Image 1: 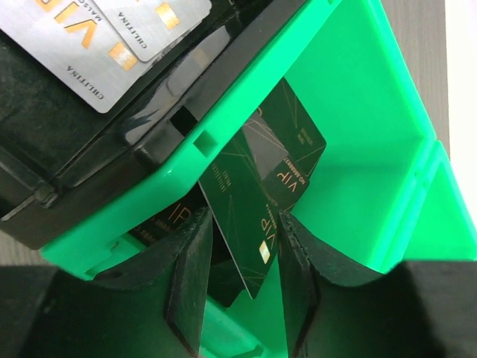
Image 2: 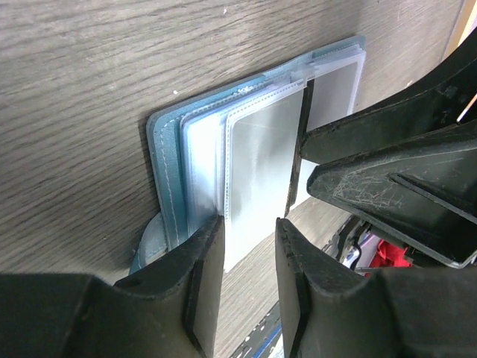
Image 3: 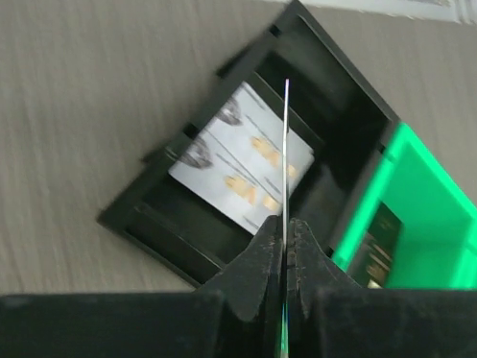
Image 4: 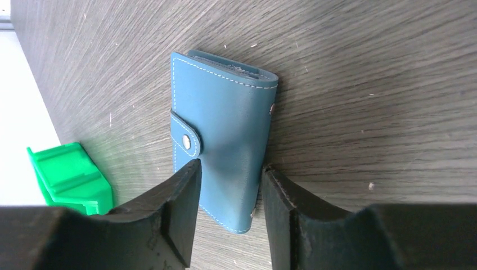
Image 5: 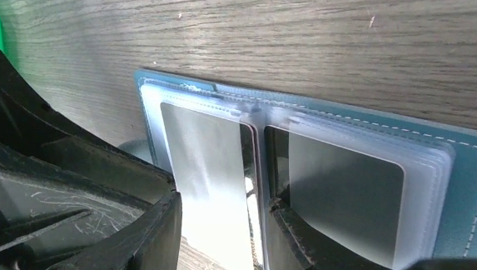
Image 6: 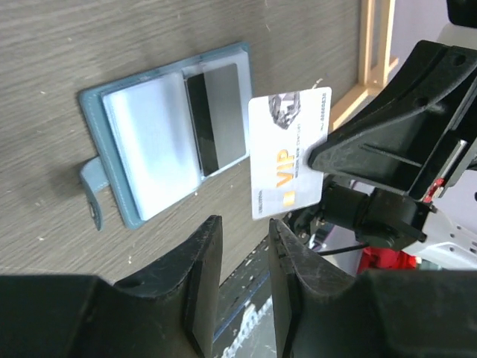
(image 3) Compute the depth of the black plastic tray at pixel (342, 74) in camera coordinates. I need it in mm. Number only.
283

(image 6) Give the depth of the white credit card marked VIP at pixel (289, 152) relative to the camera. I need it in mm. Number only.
201

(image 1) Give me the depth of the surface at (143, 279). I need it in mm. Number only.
74

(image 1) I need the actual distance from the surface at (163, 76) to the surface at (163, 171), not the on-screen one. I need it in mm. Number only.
80

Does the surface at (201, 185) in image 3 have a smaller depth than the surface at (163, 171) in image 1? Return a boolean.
False

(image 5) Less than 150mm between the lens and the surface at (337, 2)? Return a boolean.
True

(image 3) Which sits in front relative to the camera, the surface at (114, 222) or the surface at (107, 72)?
surface at (114, 222)

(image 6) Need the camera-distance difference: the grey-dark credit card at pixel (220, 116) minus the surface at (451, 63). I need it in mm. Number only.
76

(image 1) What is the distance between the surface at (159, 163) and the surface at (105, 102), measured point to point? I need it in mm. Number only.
71

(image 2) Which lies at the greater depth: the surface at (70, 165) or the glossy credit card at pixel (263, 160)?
glossy credit card at pixel (263, 160)

